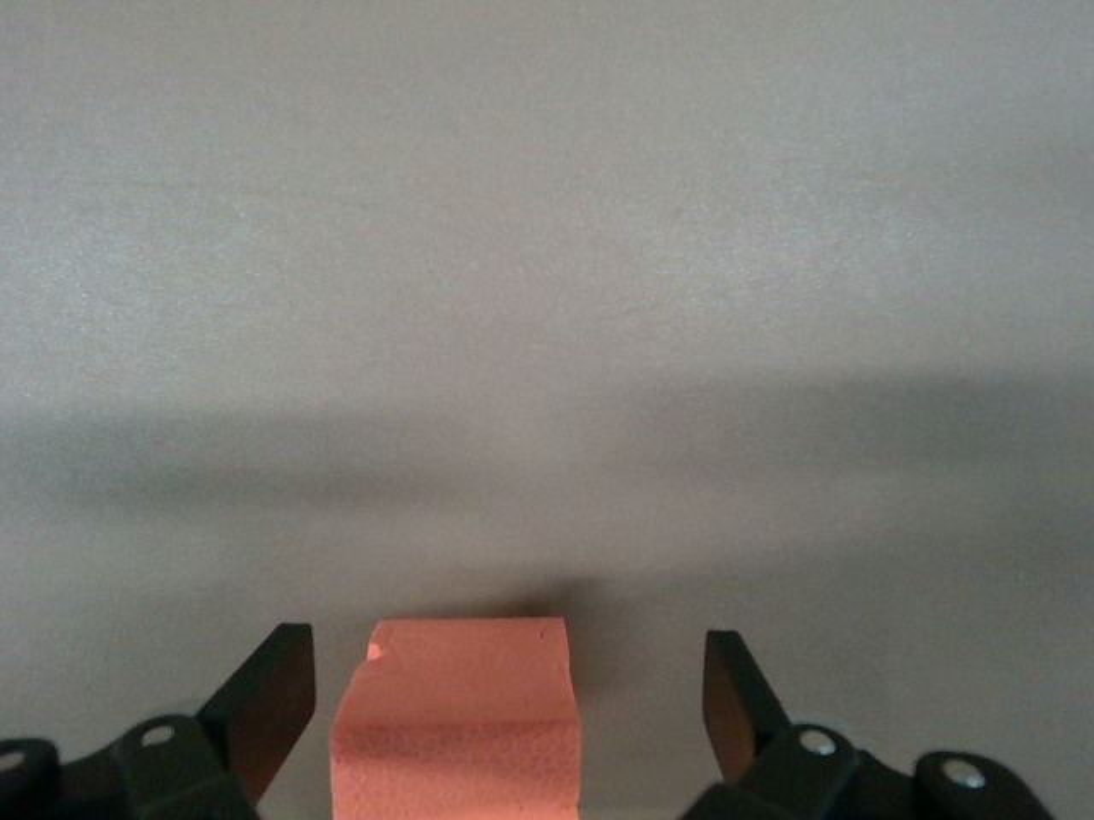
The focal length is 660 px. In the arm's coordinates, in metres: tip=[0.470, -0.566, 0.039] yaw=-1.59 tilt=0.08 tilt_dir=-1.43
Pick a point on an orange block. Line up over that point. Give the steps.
Orange block: pixel (457, 718)
Where the gripper would land: (510, 667)
Offset right in the image ≈ -0.012 m
Offset up in the image ≈ -0.004 m
Image right, in the arm's axes = (cos(yaw), sin(yaw)) = (cos(-1.59), sin(-1.59)) = (-0.019, -1.000)
Image up, in the arm's axes = (-sin(yaw), cos(yaw)) = (1.000, -0.019)
Move = offset right · image right + offset up · image up = -0.012 · (-0.019, -1.000) + (-0.004) · (1.000, -0.019) = (-0.004, 0.012) m
Goal = tip + move = (0.470, -0.566) + (-0.004, 0.012) = (0.466, -0.554) m
Distance to move = √((-0.004)² + 0.012²) = 0.013 m
Lined up before the move (within 0.02 m)? 0.013 < 0.02, so yes
